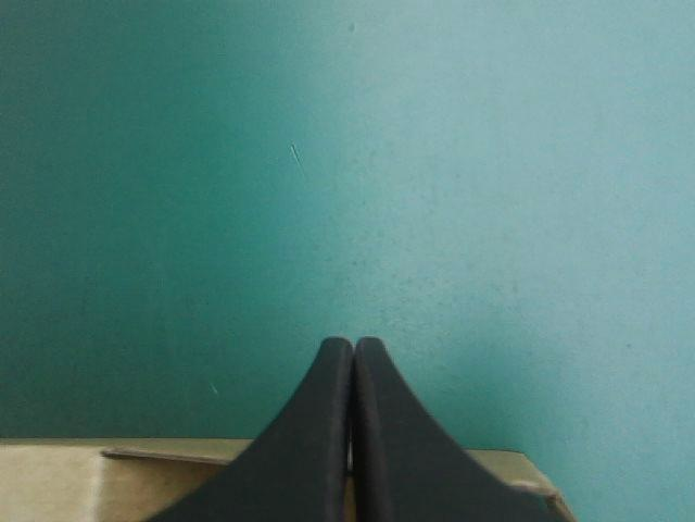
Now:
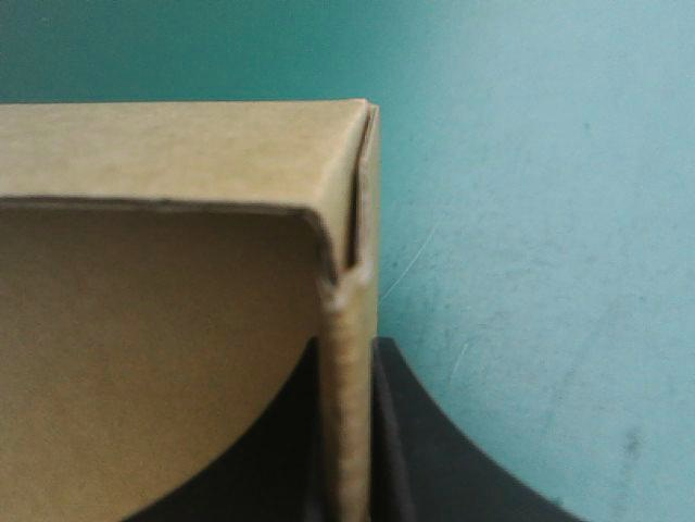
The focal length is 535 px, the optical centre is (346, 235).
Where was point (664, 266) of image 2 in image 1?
[363, 235]
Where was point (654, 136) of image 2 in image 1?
[336, 138]
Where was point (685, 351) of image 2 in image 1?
[389, 290]
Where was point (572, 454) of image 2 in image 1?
hidden
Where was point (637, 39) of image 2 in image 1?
[307, 63]
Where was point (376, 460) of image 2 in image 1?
on the gripper
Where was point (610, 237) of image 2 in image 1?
[325, 227]
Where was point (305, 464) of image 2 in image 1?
on the gripper
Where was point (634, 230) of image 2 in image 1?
[339, 215]
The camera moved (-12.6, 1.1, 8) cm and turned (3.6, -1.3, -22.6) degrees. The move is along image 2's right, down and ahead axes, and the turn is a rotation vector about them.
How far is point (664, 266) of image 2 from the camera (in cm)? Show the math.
In image 1: (363, 235)
Lens distortion: small
Corrected for the turn = (363, 235) rotated by (-3.6, 1.3, 22.6) degrees = (367, 277)
Disparity in x = 367 - 664 = -297 px
Pixels from centre = 367 - 346 = 21 px
Depth = (focal length * move right - pixels from centre * move ahead) / disparity = (535 * (-12.6) - 21 * 8) / (-297) = (-6741 - 168) / (-297) = -6909 / (-297) = 23.3 cm
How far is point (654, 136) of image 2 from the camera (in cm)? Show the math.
In image 1: (336, 138)
Lens distortion: small
Corrected for the turn = (336, 138) rotated by (-3.6, 1.3, 22.6) degrees = (379, 177)
Disparity in x = 379 - 654 = -275 px
Pixels from centre = 379 - 346 = 33 px
Depth = (focal length * move right - pixels from centre * move ahead) / disparity = (535 * (-12.6) - 33 * 8) / (-275) = (-6741 - 264) / (-275) = -7005 / (-275) = 25.5 cm
